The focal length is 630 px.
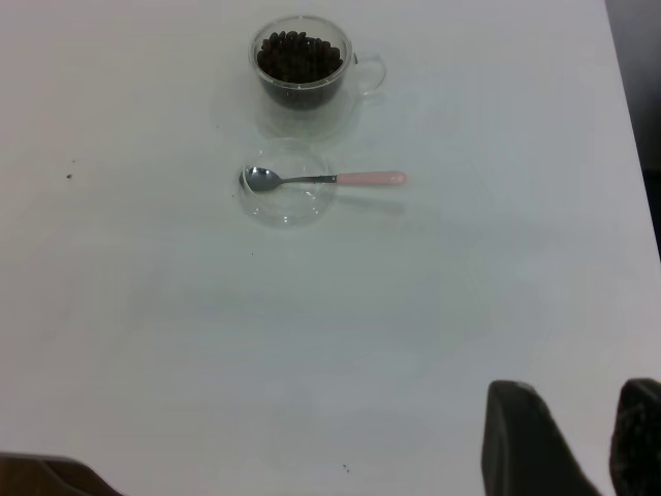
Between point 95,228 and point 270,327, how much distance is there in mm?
179

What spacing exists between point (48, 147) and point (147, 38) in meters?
0.16

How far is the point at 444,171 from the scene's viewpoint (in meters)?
0.57

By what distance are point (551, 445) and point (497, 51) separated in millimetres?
608

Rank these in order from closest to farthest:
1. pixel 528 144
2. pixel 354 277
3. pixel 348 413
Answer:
pixel 348 413
pixel 354 277
pixel 528 144

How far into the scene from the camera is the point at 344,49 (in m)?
0.56

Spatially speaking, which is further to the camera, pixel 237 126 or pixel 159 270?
pixel 237 126

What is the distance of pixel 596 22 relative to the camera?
25.91 inches

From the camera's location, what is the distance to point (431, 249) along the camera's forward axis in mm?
531

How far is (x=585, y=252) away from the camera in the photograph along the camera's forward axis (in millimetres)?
527

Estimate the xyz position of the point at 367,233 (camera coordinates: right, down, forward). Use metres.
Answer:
(0.036, -0.018, 0.540)

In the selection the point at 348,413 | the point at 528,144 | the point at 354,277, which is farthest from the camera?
the point at 528,144

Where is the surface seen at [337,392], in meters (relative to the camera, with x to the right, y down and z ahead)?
(0.009, 0.104, 0.472)

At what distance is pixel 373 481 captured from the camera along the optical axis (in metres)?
0.44

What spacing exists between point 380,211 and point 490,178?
0.10 meters

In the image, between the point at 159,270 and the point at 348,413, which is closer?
the point at 348,413

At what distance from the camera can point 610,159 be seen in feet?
1.88

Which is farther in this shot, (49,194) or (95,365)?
(49,194)

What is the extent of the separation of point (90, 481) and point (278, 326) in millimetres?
171

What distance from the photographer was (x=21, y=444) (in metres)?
0.46

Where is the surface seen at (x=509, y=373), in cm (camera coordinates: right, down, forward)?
(13.9, 9.1, 47.7)

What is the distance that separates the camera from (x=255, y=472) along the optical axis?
44.5cm

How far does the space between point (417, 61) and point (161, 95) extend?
25.6 cm
